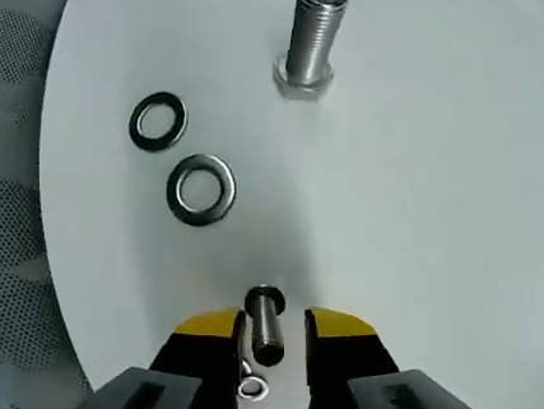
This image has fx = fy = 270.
depth diff the white round table located at [447, 204] - the upright threaded steel stud located at [316, 28]: 0.053 m.
nearest to cam (the dark metal washer located at [177, 201]|the spot at pixel [421, 15]): The dark metal washer located at [177, 201].
the spot at pixel [133, 213] depth estimate: 0.134 m.
